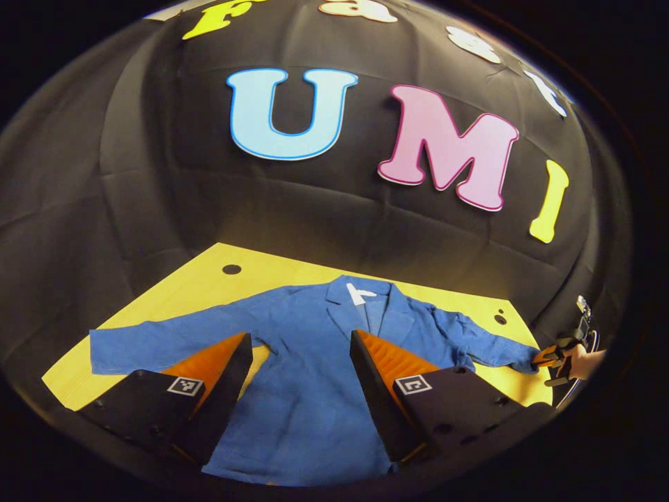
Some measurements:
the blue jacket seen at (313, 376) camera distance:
11.6 inches.
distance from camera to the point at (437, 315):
19.8 inches.
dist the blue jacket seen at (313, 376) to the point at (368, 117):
23.6 inches.
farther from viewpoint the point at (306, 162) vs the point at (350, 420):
The point at (306, 162).
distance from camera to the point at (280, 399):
9.4 inches.
